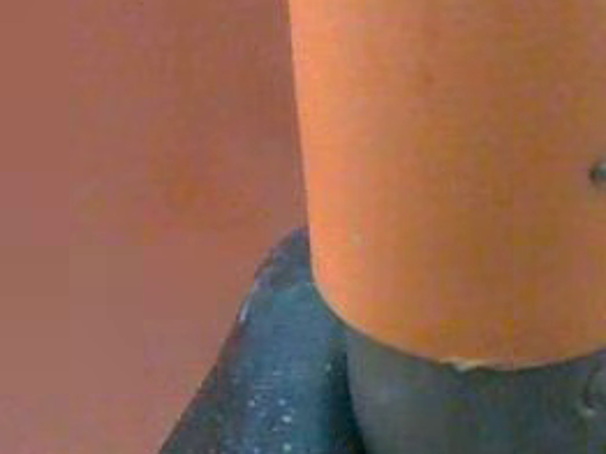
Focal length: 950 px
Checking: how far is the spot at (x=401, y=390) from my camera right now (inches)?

Maybe 2.4 in.

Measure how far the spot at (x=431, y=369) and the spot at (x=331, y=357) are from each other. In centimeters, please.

About 1.3 cm apart.

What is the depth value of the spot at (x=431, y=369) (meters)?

About 0.058 m from the camera.

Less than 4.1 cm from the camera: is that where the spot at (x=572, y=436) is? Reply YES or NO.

NO

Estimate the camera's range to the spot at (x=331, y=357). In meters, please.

The depth is 0.069 m.

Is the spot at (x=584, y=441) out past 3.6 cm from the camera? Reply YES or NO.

YES

